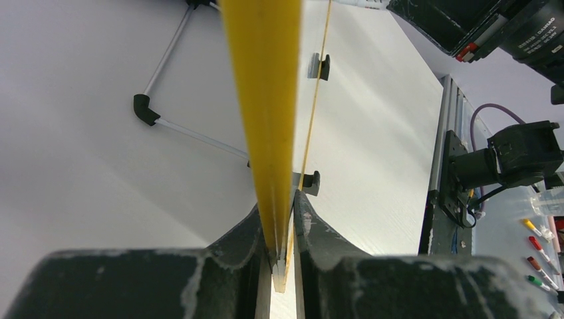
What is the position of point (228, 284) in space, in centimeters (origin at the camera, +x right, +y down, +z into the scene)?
(-0.9, 1.9, 4.4)

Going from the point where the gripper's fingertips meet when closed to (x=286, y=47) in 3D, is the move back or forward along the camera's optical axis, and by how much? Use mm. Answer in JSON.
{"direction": "back", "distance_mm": 106}

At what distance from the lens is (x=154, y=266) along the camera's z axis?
33 millimetres

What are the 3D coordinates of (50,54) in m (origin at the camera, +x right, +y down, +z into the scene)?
(-0.160, -0.072, 0.192)

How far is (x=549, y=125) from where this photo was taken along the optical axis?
401 millimetres

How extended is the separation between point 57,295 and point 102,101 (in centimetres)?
21.0

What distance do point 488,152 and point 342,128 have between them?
27.6 cm

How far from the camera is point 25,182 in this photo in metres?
0.164

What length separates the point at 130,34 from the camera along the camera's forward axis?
23.1 centimetres

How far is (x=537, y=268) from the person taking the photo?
63.8 cm

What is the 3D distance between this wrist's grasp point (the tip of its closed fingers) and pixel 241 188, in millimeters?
107

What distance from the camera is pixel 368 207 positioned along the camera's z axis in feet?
1.138

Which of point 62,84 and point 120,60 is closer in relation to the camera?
point 62,84

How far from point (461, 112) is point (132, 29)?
0.675 m

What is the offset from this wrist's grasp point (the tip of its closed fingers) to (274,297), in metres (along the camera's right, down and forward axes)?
(-0.008, 0.094, 0.085)

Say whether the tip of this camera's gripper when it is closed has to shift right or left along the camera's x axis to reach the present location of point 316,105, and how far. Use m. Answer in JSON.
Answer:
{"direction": "right", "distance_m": 0.037}

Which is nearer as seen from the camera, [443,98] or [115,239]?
[115,239]

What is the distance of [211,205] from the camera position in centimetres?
22.8

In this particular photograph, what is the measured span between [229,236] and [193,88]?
19.5 cm

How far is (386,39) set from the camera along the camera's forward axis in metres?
0.531

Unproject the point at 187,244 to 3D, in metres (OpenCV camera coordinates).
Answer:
(-0.072, 0.061, 0.208)

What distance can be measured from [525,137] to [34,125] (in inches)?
21.76

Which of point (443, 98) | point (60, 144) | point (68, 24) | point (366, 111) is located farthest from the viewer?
point (443, 98)

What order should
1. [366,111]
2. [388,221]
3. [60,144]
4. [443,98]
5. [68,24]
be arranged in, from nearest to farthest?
[60,144] < [68,24] < [388,221] < [366,111] < [443,98]

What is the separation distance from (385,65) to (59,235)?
49.3 centimetres

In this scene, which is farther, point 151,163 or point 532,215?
point 532,215

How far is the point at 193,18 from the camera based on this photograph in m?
0.274
